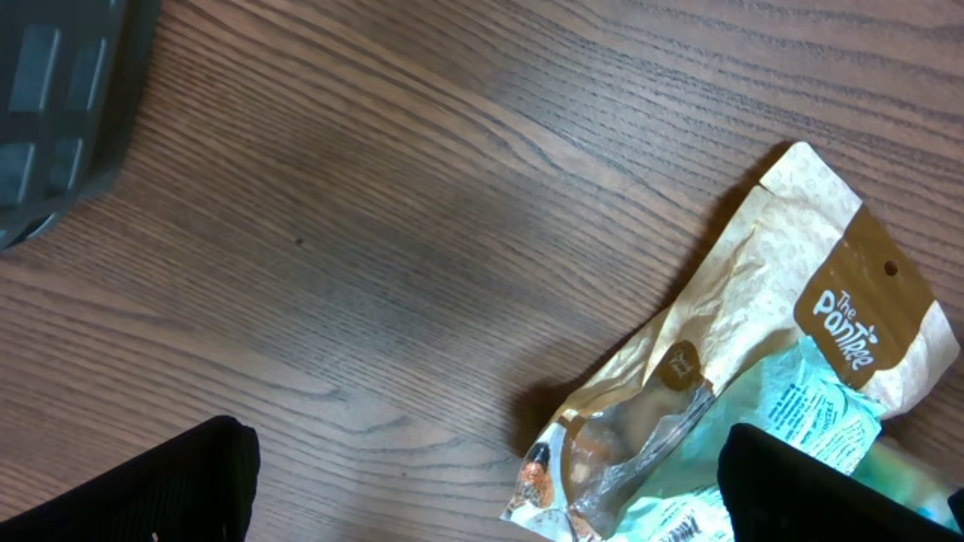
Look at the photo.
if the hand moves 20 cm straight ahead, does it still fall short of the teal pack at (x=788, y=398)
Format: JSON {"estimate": false}
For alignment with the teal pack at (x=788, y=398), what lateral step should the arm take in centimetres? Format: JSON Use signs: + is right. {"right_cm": 12.6}
